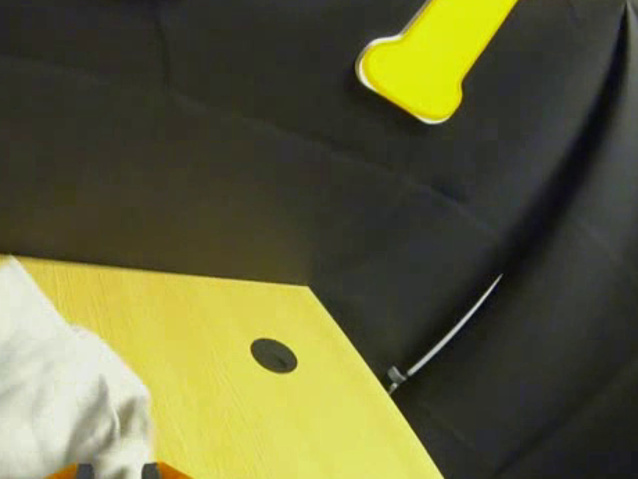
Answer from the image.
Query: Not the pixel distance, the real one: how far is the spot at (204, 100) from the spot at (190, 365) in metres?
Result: 0.269 metres
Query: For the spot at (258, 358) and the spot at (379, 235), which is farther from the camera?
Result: The spot at (379, 235), it's more distant.
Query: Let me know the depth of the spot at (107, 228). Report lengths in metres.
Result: 0.362 metres, roughly.
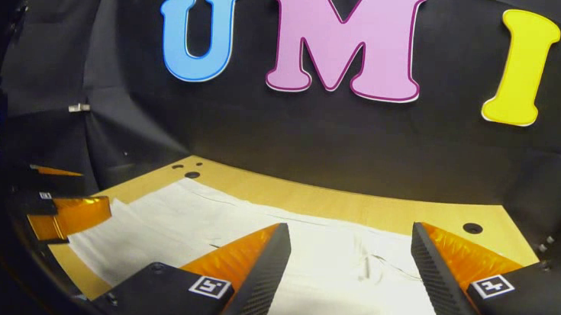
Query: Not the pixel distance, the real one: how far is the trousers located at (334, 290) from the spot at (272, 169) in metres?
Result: 0.459 metres
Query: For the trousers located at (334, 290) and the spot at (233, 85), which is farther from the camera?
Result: The spot at (233, 85), it's more distant.
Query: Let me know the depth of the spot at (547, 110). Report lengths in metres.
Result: 0.301 metres, roughly.
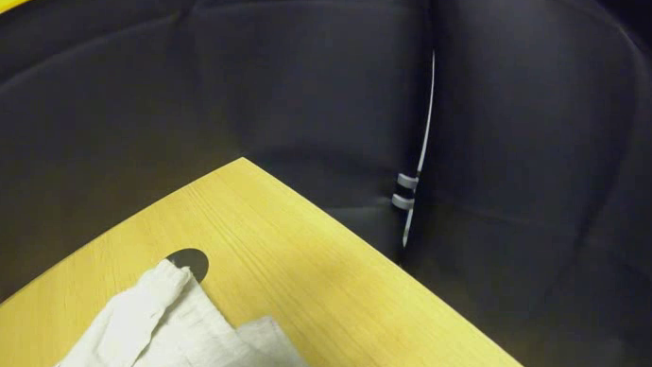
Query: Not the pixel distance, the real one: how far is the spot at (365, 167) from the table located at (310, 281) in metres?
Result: 0.267 metres
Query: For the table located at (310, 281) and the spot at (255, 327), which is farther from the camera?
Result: The table located at (310, 281), it's more distant.
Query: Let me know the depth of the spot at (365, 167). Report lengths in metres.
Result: 0.448 metres, roughly.
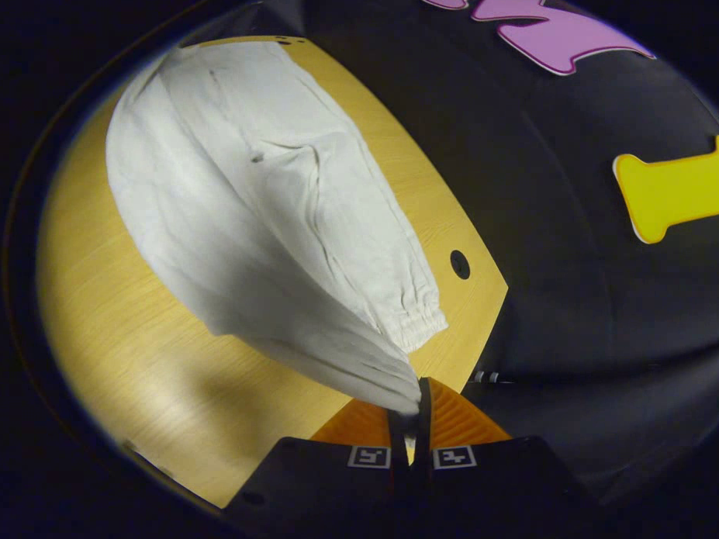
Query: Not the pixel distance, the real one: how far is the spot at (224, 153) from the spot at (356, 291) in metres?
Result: 0.226 metres
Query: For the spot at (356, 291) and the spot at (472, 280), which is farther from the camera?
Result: The spot at (472, 280), it's more distant.
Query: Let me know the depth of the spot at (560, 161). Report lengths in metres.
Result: 0.250 metres, roughly.
